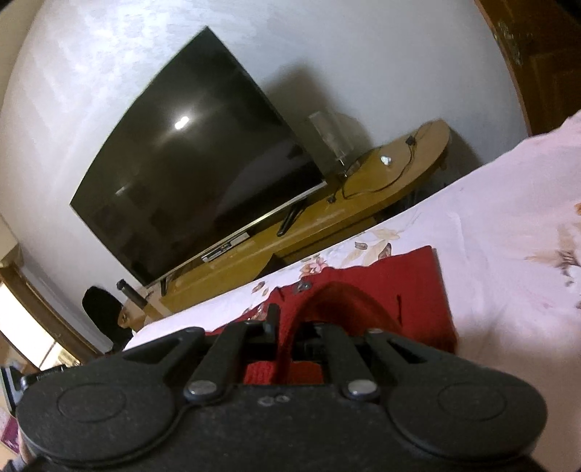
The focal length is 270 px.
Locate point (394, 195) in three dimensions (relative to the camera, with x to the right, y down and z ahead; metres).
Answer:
(0.306, -0.156, 0.728)

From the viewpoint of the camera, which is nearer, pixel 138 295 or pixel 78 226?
pixel 138 295

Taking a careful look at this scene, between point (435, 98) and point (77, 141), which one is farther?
point (77, 141)

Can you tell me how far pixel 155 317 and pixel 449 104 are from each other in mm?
1650

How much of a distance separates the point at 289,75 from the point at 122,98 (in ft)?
2.737

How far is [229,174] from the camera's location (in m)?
0.936

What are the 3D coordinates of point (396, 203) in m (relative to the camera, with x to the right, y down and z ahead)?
(0.329, -0.139, 0.772)

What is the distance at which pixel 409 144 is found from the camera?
34.24 inches

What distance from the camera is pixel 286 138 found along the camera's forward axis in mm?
833

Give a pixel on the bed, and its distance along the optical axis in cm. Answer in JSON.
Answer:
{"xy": [508, 225], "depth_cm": 30.1}

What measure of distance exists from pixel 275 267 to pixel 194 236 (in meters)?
0.453

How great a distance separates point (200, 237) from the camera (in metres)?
1.128

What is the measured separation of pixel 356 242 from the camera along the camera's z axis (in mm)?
506

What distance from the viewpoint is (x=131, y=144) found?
34.76 inches

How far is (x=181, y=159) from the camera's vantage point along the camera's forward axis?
91.5cm

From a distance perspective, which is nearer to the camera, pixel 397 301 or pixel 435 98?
pixel 397 301

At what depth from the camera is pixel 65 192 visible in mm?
1373

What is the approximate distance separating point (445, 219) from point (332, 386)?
0.430m

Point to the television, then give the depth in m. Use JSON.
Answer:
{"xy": [196, 178], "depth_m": 0.958}
